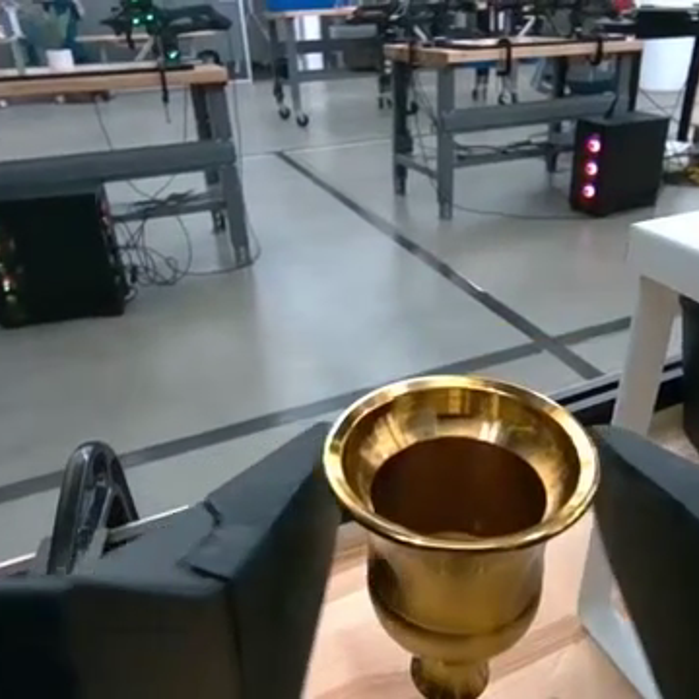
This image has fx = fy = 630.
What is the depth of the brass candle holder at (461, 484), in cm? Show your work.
Actual size ≈ 4.0 cm
Edge pixels: (430, 378), (522, 634)
Apparent size = √((522 - 430)² + (634 - 378)²) = 272 px
Distance from the camera = focal length · actual size / apparent size = 630 · 4.0 / 272 = 9.3 cm
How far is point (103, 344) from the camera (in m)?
2.37
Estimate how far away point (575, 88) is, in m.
3.70
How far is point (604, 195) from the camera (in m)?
3.30
